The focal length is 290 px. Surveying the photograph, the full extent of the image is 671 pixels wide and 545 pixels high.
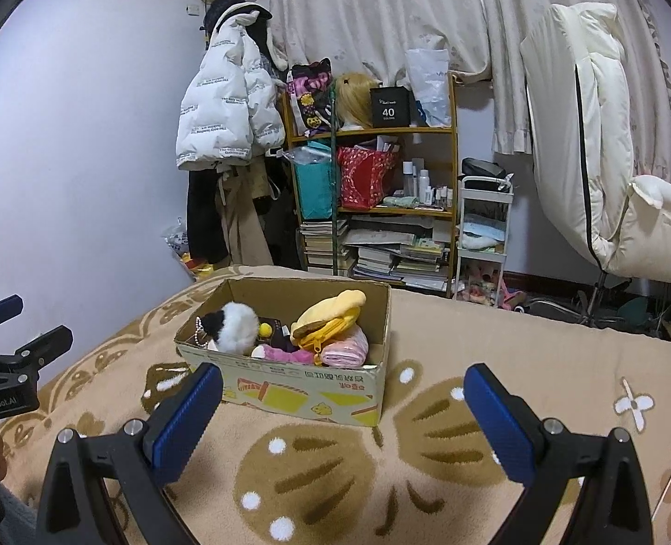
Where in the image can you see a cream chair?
[623,184]

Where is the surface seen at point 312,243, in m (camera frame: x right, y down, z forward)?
(-0.104, -0.130, 1.292)

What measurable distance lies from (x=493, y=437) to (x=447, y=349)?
34.9cm

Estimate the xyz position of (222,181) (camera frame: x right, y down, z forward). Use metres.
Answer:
(-0.498, -0.405, 1.150)

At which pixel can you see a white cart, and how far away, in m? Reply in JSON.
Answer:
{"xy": [482, 235], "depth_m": 0.978}

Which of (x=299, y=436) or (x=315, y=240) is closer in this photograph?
(x=299, y=436)

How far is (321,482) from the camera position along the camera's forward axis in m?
0.24

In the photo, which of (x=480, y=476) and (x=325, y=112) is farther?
(x=325, y=112)

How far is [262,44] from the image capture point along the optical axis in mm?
1013

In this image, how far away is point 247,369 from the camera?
0.28 metres

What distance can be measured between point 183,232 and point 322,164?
2.480 feet

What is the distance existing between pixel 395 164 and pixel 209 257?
3.089 ft

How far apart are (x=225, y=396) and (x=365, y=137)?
1048mm

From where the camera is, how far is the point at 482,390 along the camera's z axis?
0.280 ft

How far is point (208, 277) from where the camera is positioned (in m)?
0.75

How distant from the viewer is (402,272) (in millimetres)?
1236

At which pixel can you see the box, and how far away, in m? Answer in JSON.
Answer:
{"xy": [299, 388], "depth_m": 0.283}

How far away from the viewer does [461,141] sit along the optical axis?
1098 millimetres

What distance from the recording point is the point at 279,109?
3.498ft

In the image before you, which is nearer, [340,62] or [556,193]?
[556,193]
